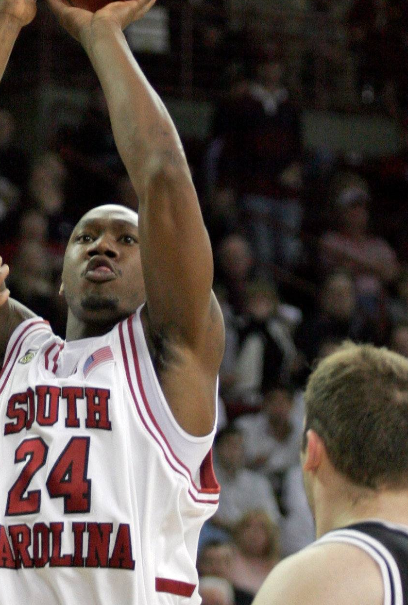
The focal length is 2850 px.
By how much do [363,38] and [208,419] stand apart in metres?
24.5

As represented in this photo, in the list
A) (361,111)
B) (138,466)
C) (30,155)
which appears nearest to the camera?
(138,466)

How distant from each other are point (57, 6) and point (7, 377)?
1072mm

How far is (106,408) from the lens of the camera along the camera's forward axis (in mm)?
7141

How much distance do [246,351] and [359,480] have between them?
604 inches

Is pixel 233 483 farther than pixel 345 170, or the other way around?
pixel 345 170

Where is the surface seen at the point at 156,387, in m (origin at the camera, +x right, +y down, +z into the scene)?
(-0.12, 0.22, 7.24)

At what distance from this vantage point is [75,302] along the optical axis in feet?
25.7

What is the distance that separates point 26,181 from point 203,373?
15910mm

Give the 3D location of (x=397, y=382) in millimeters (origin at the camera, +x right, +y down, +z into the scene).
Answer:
(350, 146, 5174)

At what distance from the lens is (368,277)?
79.0 feet

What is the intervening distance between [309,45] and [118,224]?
23772 millimetres

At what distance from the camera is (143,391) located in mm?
7251

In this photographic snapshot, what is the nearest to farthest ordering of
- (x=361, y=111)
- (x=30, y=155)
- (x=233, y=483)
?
(x=233, y=483)
(x=30, y=155)
(x=361, y=111)

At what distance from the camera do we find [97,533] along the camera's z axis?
22.5ft

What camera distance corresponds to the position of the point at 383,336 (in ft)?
70.7

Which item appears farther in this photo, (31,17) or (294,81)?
(294,81)

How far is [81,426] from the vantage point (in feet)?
23.3

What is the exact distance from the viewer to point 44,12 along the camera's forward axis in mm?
27088

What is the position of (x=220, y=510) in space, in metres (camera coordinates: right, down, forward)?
(0.10, 1.30, 17.80)

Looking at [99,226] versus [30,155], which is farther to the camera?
[30,155]

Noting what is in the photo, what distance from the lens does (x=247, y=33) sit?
97.2 feet

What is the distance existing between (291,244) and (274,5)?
8893 millimetres
